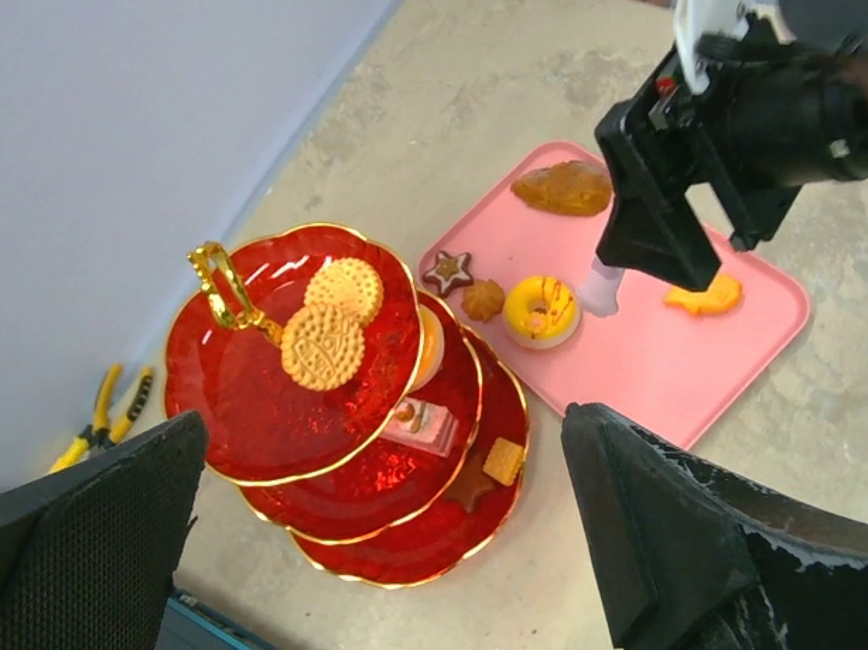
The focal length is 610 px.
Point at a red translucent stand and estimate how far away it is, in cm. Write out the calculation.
Pixel: (344, 486)
Edges: (252, 507), (445, 307)
Apparent span = sqrt((445 - 252)^2 + (507 - 307)^2) = 278 px
Actual span ≈ 19.5 cm
Depth = focal length * actual span / apparent span = 610 * 19.5 / 278 = 42.8 cm
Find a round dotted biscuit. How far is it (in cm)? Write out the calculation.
Pixel: (323, 345)
Edges: (322, 305), (322, 390)
Apparent span = 390 - 305 = 85 px
Actual span ≈ 4.6 cm
Depth = focal length * actual span / apparent span = 610 * 4.6 / 85 = 33.0 cm
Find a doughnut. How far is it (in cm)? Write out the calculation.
Pixel: (539, 304)
Edges: (529, 279), (552, 346)
Apparent span = sqrt((552 - 529)^2 + (346 - 279)^2) = 71 px
Actual span ≈ 6.5 cm
Depth = focal length * actual span / apparent span = 610 * 6.5 / 71 = 55.8 cm
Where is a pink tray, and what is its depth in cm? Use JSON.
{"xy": [652, 361], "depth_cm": 52.4}
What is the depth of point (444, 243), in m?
0.632
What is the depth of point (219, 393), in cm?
35.0
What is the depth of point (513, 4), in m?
0.752
